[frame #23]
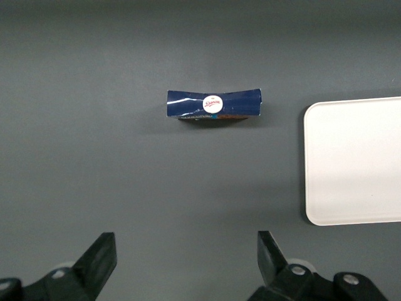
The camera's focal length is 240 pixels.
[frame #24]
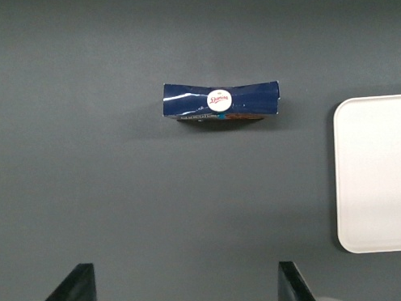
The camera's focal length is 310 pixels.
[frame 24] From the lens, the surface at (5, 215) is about 50.5cm away.
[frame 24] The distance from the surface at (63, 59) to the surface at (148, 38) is 12.8cm.
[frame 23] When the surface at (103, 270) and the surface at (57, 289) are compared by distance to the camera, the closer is the surface at (57, 289).
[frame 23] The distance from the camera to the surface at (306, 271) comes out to 10.1cm.
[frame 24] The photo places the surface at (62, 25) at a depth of 46.7cm.
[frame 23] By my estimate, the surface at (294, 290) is 8.9cm from the camera.
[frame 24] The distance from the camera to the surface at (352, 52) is 46.6cm.
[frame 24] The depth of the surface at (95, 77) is 47.3cm.
